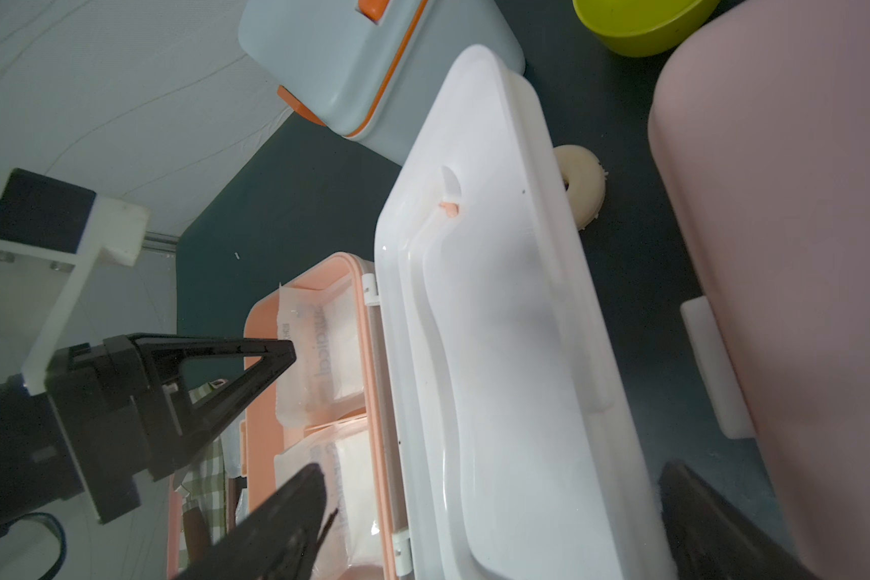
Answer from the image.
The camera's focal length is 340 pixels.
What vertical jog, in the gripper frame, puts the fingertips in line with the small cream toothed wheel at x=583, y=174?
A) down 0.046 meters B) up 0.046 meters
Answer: B
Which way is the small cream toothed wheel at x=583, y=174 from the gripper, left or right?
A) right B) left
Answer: A
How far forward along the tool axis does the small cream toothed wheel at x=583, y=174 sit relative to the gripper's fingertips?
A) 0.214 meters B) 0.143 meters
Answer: A
